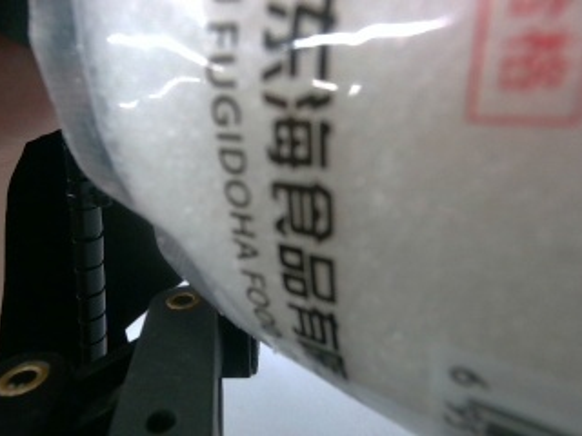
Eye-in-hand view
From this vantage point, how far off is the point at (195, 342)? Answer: About 84mm.
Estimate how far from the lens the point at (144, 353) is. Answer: About 79mm.
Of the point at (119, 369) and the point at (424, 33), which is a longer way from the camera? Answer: The point at (119, 369).
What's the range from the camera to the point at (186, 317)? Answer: About 91mm.
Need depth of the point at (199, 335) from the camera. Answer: About 86mm.
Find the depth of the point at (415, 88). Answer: About 45mm.
